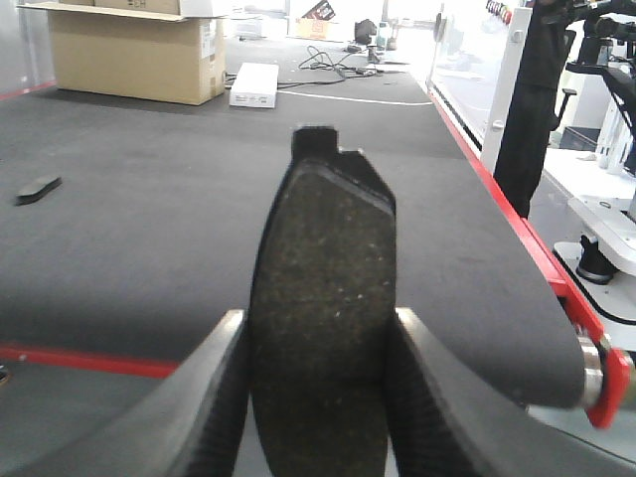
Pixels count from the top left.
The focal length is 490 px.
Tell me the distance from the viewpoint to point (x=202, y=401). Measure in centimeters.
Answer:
approx. 8.3 cm
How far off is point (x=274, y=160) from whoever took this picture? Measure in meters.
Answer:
approx. 1.071 m
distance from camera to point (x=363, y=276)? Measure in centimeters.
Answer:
approx. 11.6 cm
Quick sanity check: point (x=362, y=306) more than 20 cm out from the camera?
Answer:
no
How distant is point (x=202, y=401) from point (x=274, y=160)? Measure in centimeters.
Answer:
approx. 100.4 cm
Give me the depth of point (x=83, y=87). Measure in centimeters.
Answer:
approx. 149.9 cm
